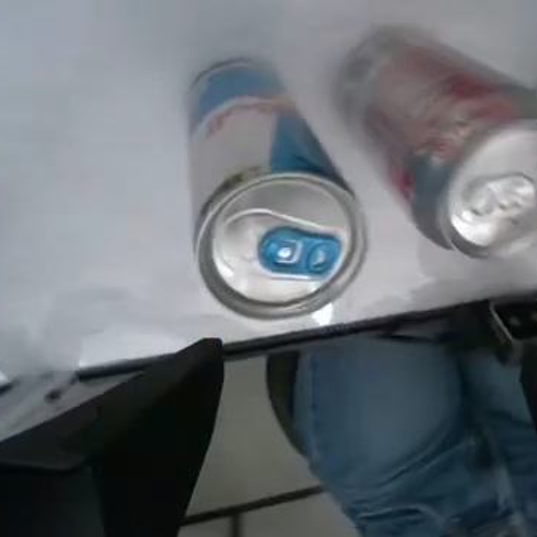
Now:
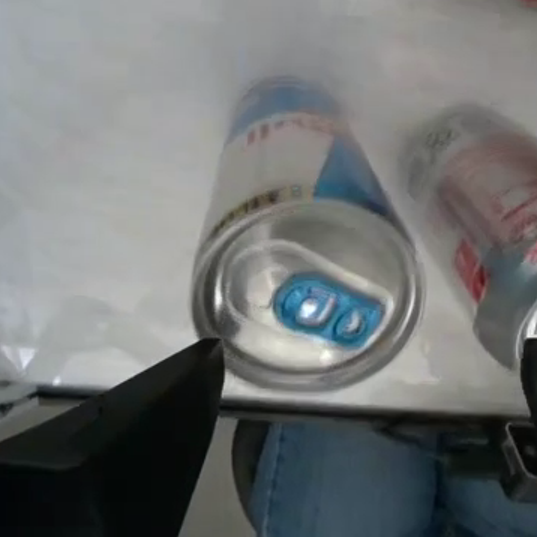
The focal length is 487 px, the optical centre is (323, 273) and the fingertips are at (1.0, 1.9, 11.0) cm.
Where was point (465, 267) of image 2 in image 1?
[394, 176]
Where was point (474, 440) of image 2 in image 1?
[465, 323]
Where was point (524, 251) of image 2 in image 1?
[430, 151]
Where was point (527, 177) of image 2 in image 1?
[428, 87]
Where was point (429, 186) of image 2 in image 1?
[359, 113]
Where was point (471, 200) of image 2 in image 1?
[388, 117]
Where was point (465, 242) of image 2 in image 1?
[390, 154]
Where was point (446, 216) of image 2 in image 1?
[373, 136]
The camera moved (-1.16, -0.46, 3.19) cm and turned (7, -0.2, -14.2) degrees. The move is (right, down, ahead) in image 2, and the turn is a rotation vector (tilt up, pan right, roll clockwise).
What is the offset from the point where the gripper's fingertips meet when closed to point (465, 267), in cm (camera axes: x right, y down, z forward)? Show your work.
Match in image 1: (394, 176)
Lens distortion: small
With the camera's turn undone = (394, 176) rotated by (-7, 0.2, 14.2) degrees = (409, 256)
Shift in x = 409 − 465 = -56 px
Pixels from centre = 409 − 323 = 86 px
Depth = (focal length × move right − pixels from centre × move ahead) ÷ shift = (487 × (-1.16) − 86 × 3.19) ÷ (-56) = (-564.92 − 274.34) ÷ (-56) = -839.26 ÷ (-56) = 15.0 cm
Right of the camera = (x − centre x) × depth ÷ focal length = (465 − 323) × 15.0 ÷ 487 = 4.4 cm
Down from the camera = (y − centre y) × depth ÷ focal length = (267 − 273) × 15.0 ÷ 487 = -0.2 cm
From the fingertips = (right, down, depth) − fingertips = (4.4, -0.2, 15.0) − (1.0, 1.9, 11.0) = (3.4, -2.1, 4.0) cm
Between the fingers? no
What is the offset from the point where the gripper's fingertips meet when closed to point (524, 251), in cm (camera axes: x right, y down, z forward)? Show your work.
Match in image 1: (430, 151)
Lens distortion: small
With the camera's turn undone = (430, 151) rotated by (-7, 0.2, 14.2) degrees = (449, 241)
Shift in x = 449 − 524 = -75 px
Pixels from centre = 449 − 323 = 126 px
Depth = (focal length × move right − pixels from centre × move ahead) ÷ shift = (487 × (-1.16) − 126 × 3.19) ÷ (-75) = (-564.92 − 401.94) ÷ (-75) = -966.86 ÷ (-75) = 12.9 cm
Right of the camera = (x − centre x) × depth ÷ focal length = (524 − 323) × 12.9 ÷ 487 = 5.3 cm
Down from the camera = (y − centre y) × depth ÷ focal length = (251 − 273) × 12.9 ÷ 487 = -0.6 cm
From the fingertips = (right, down, depth) − fingertips = (5.3, -0.6, 12.9) − (1.0, 1.9, 11.0) = (4.3, -2.5, 1.9) cm
Between the fingers? no
